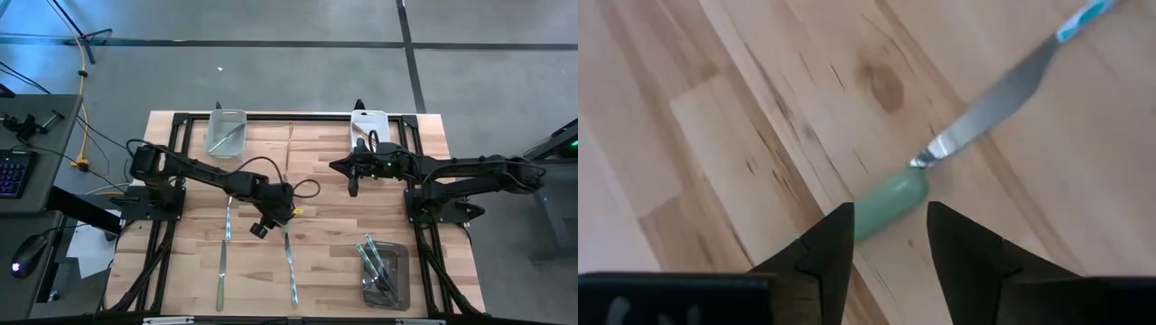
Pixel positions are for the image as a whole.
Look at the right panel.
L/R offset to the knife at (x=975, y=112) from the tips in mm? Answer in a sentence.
My estimate is 48 millimeters right.
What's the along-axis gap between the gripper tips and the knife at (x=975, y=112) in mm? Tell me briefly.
Approx. 63 millimeters.
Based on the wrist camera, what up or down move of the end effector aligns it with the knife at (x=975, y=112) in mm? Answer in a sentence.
You need 28 millimeters up.
